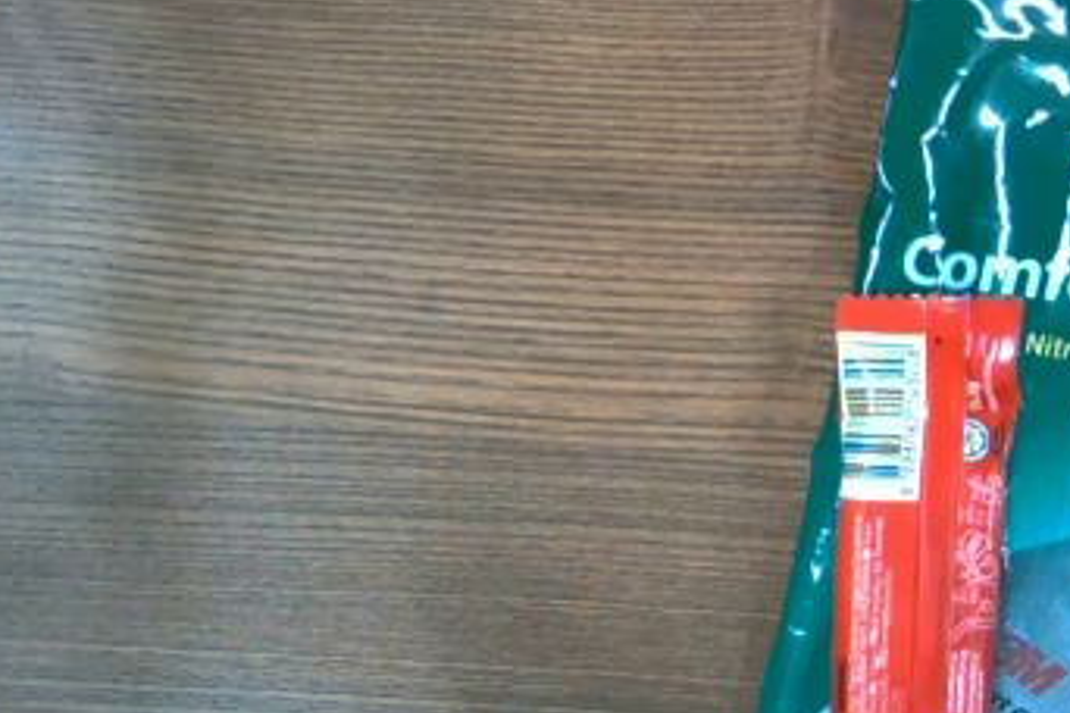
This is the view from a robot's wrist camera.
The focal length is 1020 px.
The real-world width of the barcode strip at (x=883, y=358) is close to 1.4 cm.
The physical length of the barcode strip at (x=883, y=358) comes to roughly 3.1 cm.
